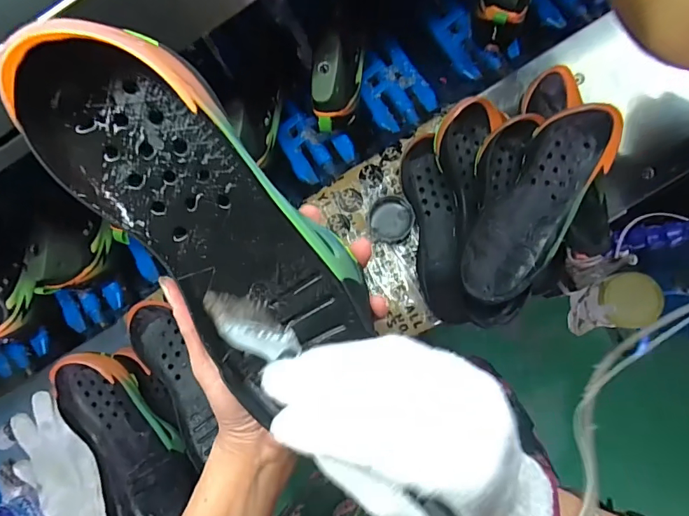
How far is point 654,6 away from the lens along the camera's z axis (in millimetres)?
412

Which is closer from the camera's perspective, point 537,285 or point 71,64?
point 71,64

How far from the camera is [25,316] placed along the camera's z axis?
637 millimetres

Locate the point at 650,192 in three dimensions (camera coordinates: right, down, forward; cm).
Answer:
(40.0, -8.5, 58.4)

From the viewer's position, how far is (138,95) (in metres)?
0.217

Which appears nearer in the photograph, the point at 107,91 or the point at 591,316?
the point at 107,91

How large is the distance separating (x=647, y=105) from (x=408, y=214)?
0.380 m

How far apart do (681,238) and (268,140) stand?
498 millimetres

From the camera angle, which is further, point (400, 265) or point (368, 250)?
point (400, 265)

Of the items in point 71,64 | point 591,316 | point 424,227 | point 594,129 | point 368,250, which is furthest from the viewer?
point 591,316

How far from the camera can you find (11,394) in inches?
26.63

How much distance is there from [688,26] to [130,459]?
0.750 metres

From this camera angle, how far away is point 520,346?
116.4cm

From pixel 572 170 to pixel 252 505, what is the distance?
0.450m

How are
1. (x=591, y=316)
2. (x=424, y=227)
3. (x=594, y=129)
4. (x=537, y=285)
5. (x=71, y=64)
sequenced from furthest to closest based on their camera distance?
(x=591, y=316) → (x=424, y=227) → (x=537, y=285) → (x=594, y=129) → (x=71, y=64)

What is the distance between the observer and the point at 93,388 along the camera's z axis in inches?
21.68

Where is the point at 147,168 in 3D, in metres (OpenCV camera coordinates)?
(-0.100, -0.045, 0.227)

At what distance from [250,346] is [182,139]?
0.112m

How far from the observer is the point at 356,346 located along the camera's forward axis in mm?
217

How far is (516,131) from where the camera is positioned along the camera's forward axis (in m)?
0.534

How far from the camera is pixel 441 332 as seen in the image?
145.5cm

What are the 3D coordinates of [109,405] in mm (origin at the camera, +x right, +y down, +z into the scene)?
(-300, 189, 552)

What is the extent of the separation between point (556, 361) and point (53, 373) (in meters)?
0.970
